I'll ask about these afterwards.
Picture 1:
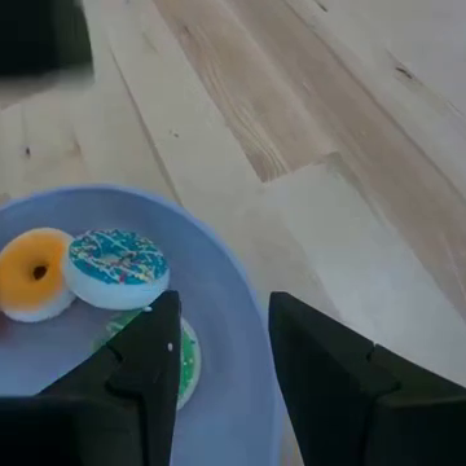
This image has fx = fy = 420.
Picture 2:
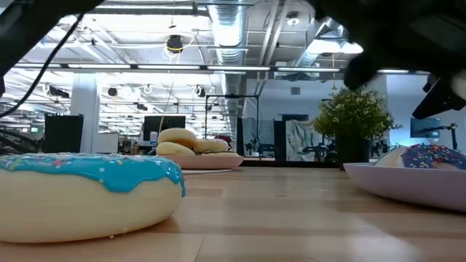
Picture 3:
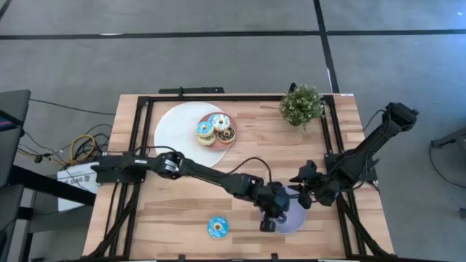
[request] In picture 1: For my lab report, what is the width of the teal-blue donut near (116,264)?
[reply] 1.8 in
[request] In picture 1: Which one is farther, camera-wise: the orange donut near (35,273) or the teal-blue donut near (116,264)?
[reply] the orange donut
